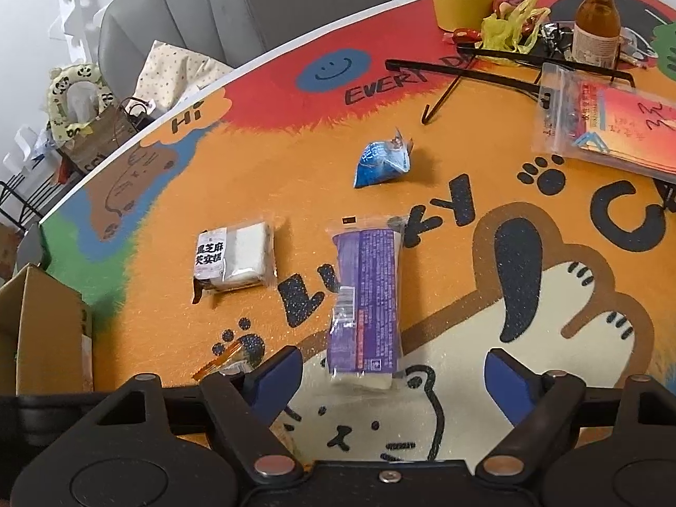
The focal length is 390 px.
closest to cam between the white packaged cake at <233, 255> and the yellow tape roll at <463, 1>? The white packaged cake, it seems.
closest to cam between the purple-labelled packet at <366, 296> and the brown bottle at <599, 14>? The purple-labelled packet, it seems.
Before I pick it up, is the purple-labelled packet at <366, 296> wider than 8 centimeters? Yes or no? No.
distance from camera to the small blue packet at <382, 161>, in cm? The camera is 30.5 centimeters from the small blue packet at <382, 161>.
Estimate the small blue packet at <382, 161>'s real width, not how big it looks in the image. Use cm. 3.6 centimeters wide.
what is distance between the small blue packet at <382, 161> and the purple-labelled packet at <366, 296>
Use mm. Just about 116 millimeters.
